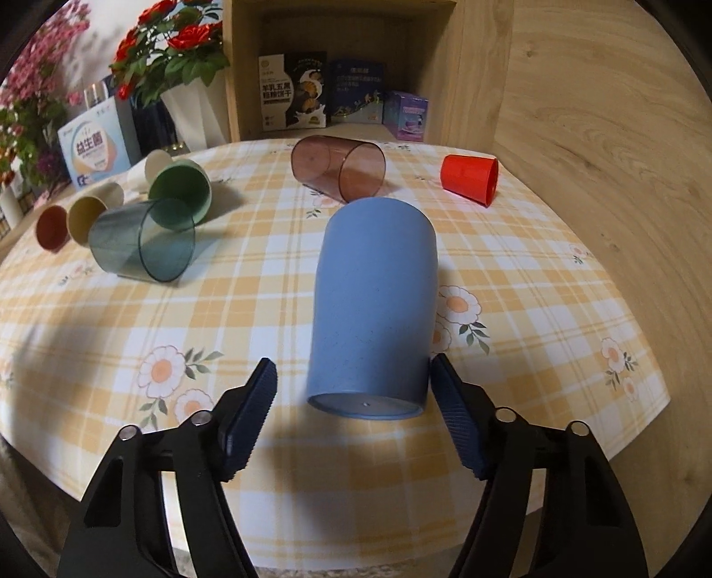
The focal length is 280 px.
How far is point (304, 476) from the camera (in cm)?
11.2
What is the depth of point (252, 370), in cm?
15.1
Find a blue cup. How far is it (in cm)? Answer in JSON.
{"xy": [374, 307], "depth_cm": 11.0}
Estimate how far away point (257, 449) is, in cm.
11.9
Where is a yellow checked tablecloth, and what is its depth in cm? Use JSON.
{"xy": [134, 319], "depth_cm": 16.7}
